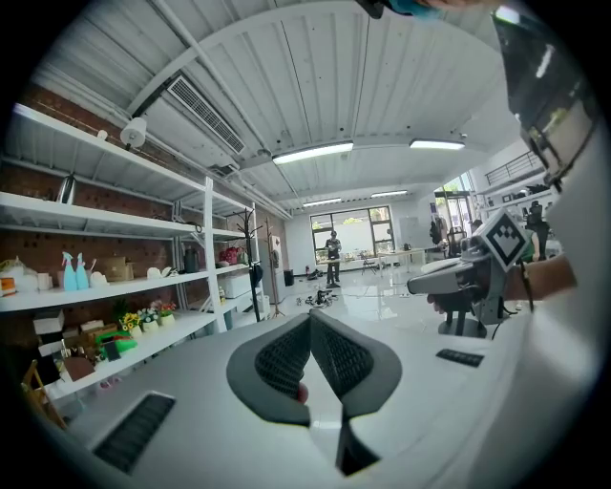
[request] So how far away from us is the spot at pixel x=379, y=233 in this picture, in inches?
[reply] Estimated at 206.5 in.
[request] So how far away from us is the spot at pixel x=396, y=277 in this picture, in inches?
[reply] Estimated at 144.7 in.
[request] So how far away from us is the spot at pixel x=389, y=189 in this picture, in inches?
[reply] Estimated at 168.3 in.
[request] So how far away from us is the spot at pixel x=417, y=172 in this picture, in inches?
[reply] Estimated at 127.8 in.
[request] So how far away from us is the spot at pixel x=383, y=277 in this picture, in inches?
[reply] Estimated at 156.3 in.
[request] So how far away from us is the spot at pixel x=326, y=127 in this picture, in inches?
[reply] Estimated at 70.0 in.
